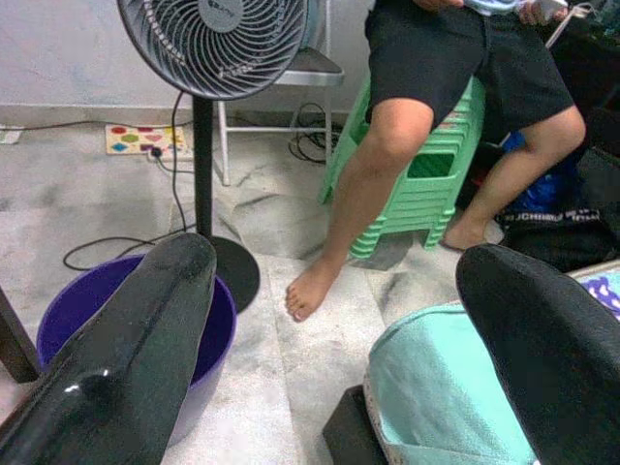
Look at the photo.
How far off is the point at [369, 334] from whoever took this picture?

0.981 m.

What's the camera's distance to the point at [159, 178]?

1.239 m.

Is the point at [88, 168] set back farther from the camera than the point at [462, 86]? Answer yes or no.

Yes.

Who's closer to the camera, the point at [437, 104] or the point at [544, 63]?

The point at [437, 104].

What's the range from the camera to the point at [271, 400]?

0.822 m.

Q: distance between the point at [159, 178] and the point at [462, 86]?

0.908 m.

